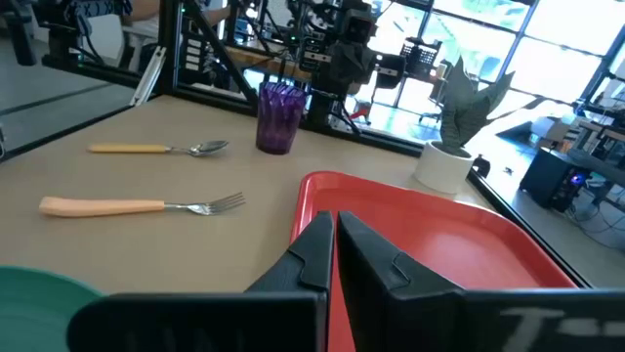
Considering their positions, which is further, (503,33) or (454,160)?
(503,33)

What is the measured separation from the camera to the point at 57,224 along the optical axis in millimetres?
317

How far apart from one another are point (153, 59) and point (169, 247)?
0.604 metres

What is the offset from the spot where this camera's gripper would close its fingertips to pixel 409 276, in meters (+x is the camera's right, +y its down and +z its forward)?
(0.010, 0.002, -0.044)

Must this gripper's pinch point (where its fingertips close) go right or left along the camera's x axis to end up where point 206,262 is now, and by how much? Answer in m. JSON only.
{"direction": "left", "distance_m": 0.116}

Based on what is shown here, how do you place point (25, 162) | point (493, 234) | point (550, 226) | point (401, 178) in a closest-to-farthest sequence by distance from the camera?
point (25, 162) → point (493, 234) → point (401, 178) → point (550, 226)

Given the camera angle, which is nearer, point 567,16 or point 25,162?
point 25,162

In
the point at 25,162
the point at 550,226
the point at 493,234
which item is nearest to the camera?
the point at 25,162

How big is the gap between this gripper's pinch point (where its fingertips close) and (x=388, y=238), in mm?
354

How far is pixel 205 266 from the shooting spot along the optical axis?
1.049 ft

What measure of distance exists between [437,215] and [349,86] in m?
0.341

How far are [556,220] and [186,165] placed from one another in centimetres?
425.0

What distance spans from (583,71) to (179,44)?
5.328 m

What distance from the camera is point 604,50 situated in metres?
4.062

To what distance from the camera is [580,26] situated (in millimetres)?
4019

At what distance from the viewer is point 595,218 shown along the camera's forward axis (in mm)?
3577

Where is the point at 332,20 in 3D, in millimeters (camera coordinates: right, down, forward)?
(44, -305, 621)

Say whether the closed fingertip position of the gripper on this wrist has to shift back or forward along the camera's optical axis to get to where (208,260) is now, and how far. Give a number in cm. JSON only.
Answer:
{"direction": "forward", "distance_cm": 21.8}

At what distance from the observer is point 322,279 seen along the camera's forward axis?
6.3 centimetres

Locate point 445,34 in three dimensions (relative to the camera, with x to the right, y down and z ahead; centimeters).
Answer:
(186.1, -193.7, 433.3)

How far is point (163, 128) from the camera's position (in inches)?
24.15

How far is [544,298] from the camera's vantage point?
1.45 inches

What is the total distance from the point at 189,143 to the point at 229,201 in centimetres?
21.3

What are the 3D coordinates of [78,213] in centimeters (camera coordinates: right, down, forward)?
(-23.9, 3.8, 32.6)

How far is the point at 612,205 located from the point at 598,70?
179.4 centimetres

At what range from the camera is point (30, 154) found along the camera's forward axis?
1.365 ft

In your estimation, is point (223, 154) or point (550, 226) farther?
point (550, 226)
